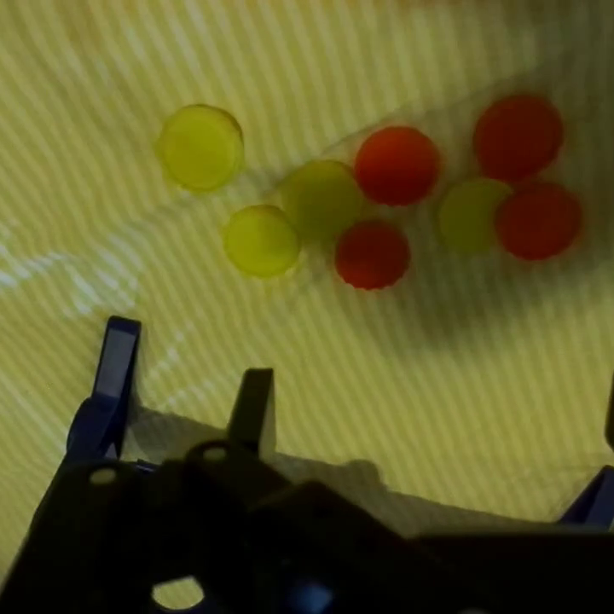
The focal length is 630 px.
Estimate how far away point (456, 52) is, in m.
0.212
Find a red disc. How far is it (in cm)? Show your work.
Location: (396, 167)
Edge pixels: (354, 166), (439, 166)
Apparent size = 439 - 354 = 85 px
Actual size ~ 3.2 cm
Distance from the camera = focal length * actual size / apparent size = 630 * 3.2 / 85 = 23.7 cm
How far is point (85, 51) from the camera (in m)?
0.224
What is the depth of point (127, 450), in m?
0.332
